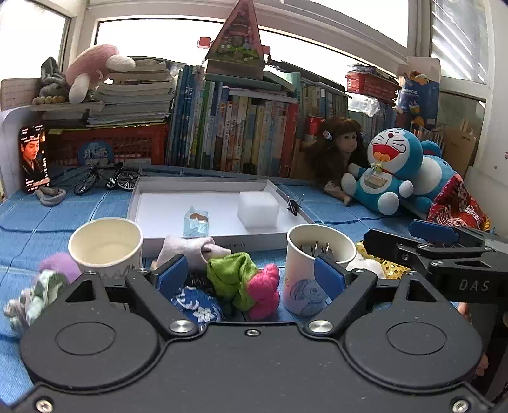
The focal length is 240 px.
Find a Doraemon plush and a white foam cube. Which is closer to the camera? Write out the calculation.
Doraemon plush: pixel (385, 171), depth ≈ 54.3 cm
White foam cube: pixel (257, 209), depth ≈ 40.4 cm
Compare the depths: 40.4 < 54.3
Closer to the camera: white foam cube
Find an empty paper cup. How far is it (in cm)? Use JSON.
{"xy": [106, 243], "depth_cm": 21.5}
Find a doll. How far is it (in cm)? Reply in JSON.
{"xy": [336, 152], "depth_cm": 64.1}
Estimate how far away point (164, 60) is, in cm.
50.8
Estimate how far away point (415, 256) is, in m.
0.115
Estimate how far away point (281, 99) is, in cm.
64.5
